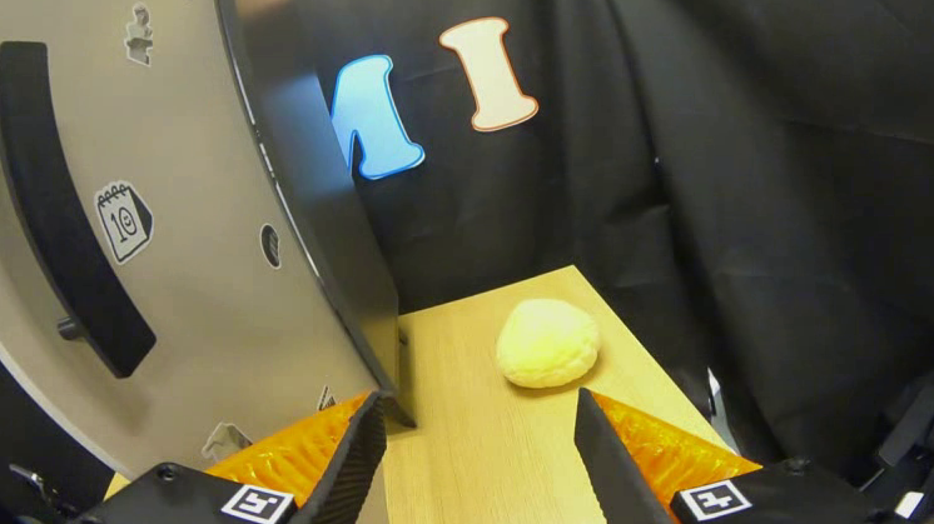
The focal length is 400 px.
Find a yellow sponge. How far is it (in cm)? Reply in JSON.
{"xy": [549, 343], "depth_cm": 55.7}
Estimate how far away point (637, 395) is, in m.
0.509
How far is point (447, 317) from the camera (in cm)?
86.2
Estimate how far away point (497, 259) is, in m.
0.951
